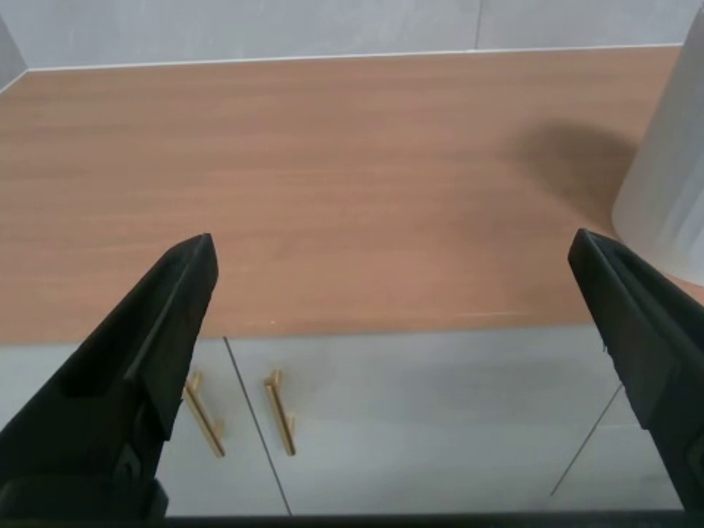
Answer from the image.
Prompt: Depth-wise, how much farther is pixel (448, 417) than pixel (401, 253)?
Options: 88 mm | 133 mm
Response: 88 mm

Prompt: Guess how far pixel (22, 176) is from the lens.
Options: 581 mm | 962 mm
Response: 581 mm

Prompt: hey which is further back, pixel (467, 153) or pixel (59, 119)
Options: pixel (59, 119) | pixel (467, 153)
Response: pixel (59, 119)

